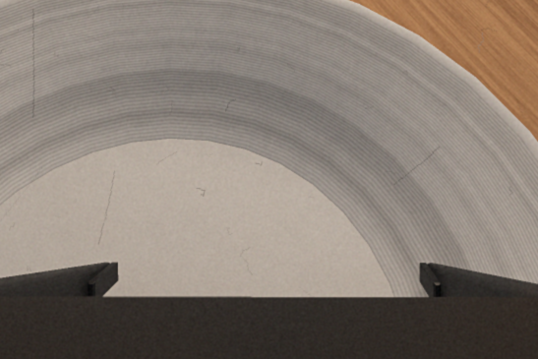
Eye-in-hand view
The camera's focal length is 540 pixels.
In the wrist camera view, aligning the jaws with point <110, 51> takes a move of 5.1 cm to the left and 6.0 cm up.
Projected onto the approach axis, the distance from the fingertips to point <110, 51> comes to 2.6 cm.
